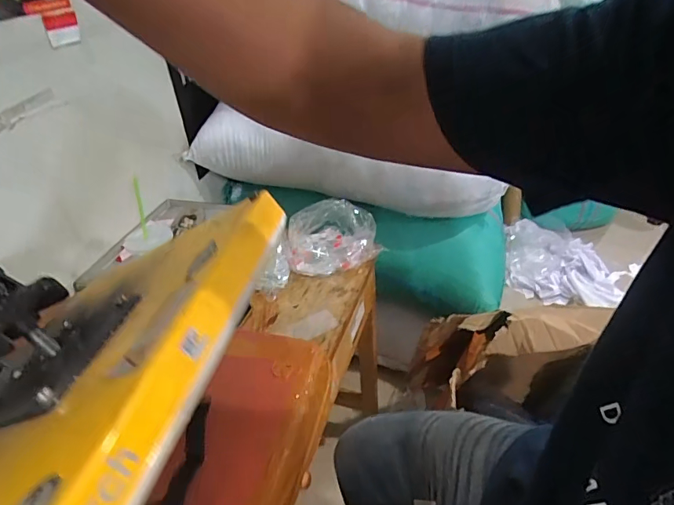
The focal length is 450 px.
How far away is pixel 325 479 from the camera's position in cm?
135.7

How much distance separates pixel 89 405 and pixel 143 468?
0.075 m

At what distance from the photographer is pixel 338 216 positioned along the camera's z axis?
990 mm

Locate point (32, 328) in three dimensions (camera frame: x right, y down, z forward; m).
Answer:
(-0.285, 0.071, 0.417)

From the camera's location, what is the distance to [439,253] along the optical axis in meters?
1.273

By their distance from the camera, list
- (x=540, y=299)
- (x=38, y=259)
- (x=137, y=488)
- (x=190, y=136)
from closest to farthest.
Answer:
(x=137, y=488) < (x=38, y=259) < (x=190, y=136) < (x=540, y=299)

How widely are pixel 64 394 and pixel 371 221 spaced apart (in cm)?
68.9

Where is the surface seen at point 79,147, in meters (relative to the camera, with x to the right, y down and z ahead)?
(-0.538, -0.219, 0.918)

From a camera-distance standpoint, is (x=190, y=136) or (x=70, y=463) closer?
(x=70, y=463)

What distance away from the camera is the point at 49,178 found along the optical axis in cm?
86.6

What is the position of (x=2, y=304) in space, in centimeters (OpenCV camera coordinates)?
(-30.5, 4.7, 40.5)

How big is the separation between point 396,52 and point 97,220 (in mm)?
882

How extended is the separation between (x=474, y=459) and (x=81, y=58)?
99.2 centimetres

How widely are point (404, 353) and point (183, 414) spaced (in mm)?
1222

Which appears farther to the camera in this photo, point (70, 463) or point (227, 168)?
point (227, 168)

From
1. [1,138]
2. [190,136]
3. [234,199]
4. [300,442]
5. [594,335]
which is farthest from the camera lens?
[234,199]

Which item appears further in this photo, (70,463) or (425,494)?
(425,494)

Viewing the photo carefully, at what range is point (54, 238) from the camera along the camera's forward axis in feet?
3.068

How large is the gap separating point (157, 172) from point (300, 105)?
103.9 cm

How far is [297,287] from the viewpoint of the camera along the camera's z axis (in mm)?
897

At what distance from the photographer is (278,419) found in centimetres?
53.4

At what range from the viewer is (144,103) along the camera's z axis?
1031 mm

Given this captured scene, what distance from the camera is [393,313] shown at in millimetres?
1438
